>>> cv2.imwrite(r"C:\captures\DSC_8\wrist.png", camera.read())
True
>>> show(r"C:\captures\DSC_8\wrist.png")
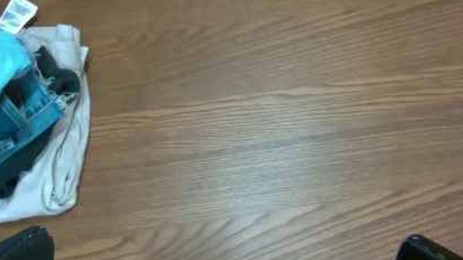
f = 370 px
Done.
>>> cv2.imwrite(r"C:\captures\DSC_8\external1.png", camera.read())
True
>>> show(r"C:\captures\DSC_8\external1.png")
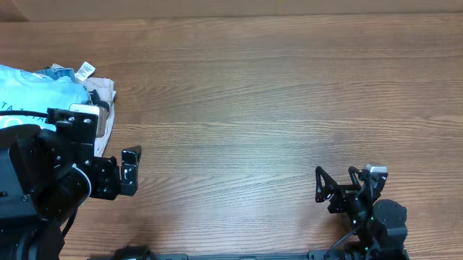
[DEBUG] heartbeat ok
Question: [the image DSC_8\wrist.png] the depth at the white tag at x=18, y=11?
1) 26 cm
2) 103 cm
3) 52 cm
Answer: 3

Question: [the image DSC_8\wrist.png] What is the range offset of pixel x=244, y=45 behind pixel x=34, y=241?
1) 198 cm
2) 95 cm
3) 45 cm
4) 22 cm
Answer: 3

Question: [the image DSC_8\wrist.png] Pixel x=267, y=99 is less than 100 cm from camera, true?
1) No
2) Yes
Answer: 2

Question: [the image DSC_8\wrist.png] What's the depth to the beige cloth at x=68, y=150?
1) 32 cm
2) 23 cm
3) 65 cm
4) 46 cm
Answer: 4

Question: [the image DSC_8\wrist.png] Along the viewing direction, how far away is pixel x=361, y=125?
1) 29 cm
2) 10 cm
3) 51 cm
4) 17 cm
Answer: 3

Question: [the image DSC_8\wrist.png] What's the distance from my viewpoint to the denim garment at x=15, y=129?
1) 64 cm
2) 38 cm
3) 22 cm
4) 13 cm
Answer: 2

